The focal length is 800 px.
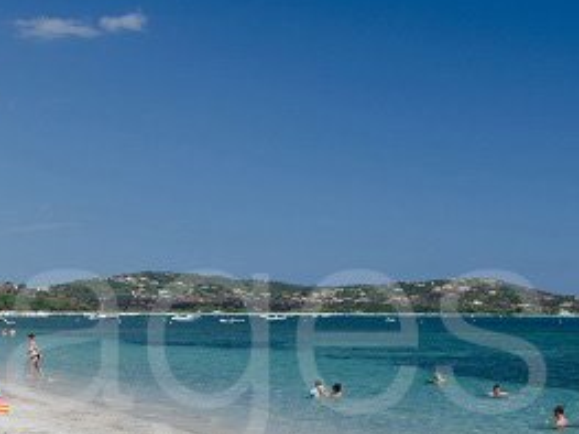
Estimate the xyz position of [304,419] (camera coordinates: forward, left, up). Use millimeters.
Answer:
(25909, -506, -6684)

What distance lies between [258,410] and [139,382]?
1170 centimetres

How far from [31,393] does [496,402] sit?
59.0 feet

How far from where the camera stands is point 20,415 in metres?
22.3

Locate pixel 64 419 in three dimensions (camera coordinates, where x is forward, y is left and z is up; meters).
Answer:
(22.45, 6.36, -5.76)

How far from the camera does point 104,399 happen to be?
29.5 metres

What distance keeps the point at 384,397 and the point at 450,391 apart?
165 inches

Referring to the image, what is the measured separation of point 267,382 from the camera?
39.5m

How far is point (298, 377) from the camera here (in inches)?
1668

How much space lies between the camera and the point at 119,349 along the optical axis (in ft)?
221

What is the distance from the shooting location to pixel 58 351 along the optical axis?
203 feet

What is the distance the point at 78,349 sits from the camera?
217 ft

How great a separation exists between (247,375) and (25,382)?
12.5 m

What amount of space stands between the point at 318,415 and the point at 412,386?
38.8 ft

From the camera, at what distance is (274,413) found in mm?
27426

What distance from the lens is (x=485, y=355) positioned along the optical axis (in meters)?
64.6

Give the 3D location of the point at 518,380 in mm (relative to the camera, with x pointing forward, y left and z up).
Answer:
(42050, -12247, -8745)

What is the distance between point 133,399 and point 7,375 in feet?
35.1
